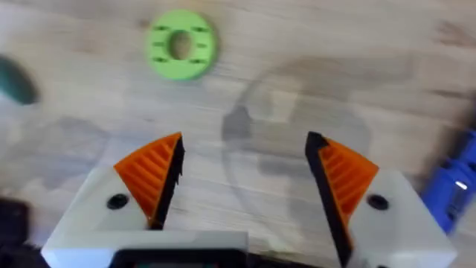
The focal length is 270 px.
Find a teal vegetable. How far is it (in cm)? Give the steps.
Location: (17, 86)
Edges: (4, 91), (24, 71)
Size in pixels = sqrt((24 - 4)^2 + (91 - 71)^2) = 28 px
Physical size: about 4.0 cm
Distance = focal length * physical size / size in pixels = 270 * 4.0 / 28 = 38.6 cm
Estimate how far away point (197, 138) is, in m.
0.382
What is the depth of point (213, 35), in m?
0.356
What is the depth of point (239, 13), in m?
0.350
